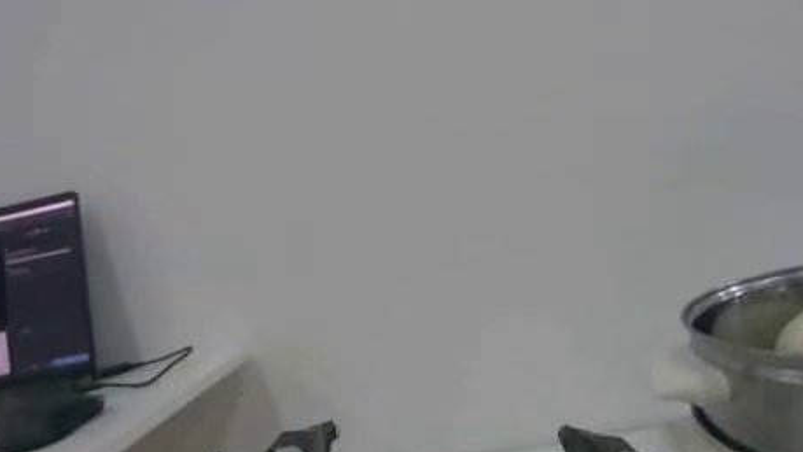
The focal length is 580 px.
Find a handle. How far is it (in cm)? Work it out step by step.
Location: (688, 381)
Edge pixels: (653, 374), (723, 374)
Size in pixels = 723 − 653 = 70 px
Real size ≈ 4.5 cm
Distance from the camera = focal length × real size / size in pixels = 580 × 4.5 / 70 = 37.3 cm
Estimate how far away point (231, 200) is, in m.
0.770
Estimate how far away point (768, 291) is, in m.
0.500
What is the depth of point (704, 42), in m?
0.683
